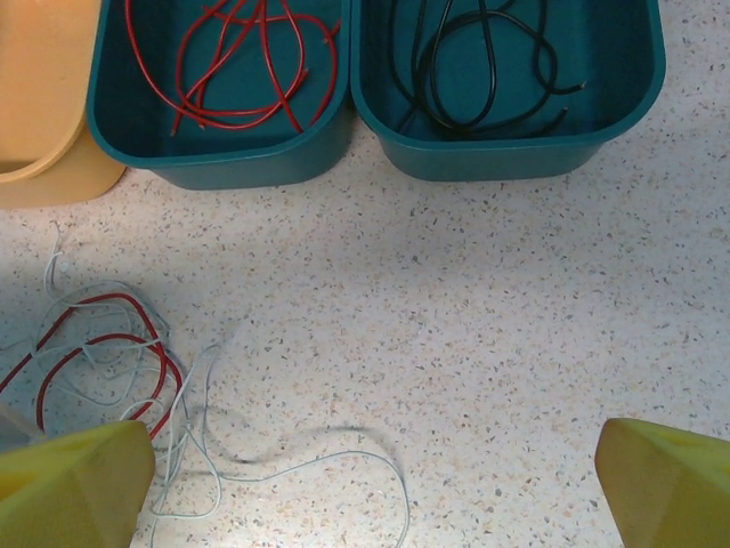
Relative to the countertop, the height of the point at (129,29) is 51 millimetres.
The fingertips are 179 millimetres off the countertop.
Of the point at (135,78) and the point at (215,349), the point at (215,349) is lower.
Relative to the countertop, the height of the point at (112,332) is 0 millimetres.
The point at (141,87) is 32 millimetres above the countertop.
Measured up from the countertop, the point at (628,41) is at 47 millimetres.
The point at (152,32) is 28 millimetres above the countertop.
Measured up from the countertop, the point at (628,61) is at 45 millimetres.
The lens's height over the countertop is 277 millimetres.
